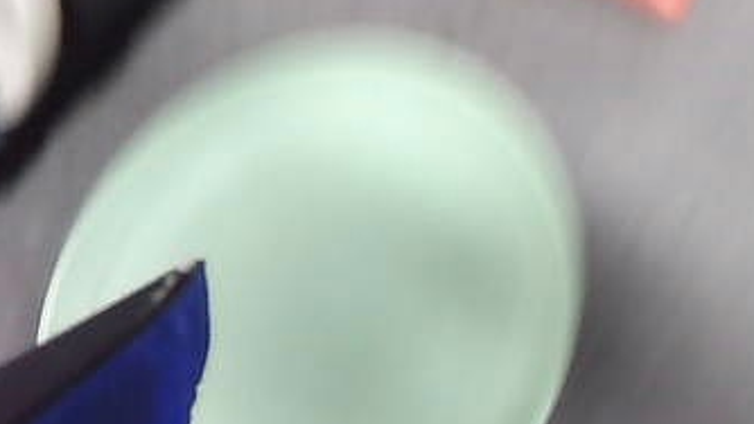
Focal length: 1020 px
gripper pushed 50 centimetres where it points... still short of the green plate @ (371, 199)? nope
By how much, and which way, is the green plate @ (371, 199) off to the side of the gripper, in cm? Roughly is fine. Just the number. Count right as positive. -6
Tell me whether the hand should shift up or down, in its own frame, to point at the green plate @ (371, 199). down
